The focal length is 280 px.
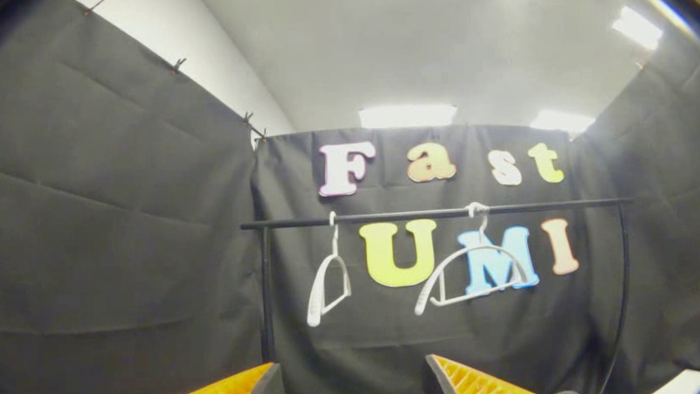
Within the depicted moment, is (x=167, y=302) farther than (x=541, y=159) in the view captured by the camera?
No

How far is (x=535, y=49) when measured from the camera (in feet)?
5.699

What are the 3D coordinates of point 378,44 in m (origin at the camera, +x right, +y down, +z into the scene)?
(0.263, -1.561, 2.150)

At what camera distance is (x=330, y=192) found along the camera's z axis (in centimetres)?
133.4

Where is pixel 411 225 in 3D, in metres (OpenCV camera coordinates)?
(0.261, 0.134, 1.143)

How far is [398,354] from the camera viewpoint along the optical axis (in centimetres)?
86.2

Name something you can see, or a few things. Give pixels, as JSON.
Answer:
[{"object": "thin black horizontal rail", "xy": [435, 214]}]

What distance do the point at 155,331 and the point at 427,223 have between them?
114.2 cm

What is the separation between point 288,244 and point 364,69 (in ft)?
7.282

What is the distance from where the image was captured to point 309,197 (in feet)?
4.384

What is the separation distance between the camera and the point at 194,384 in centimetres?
66.0

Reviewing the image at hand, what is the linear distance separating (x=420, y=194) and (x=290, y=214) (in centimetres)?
62.1

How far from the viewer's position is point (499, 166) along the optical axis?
121.1cm

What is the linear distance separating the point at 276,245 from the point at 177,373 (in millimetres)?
717

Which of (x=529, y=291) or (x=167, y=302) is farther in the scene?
(x=529, y=291)

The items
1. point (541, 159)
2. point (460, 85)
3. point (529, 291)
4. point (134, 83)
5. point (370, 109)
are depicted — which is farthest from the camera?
point (370, 109)

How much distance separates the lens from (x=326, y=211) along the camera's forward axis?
4.230ft

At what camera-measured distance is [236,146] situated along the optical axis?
4.708ft
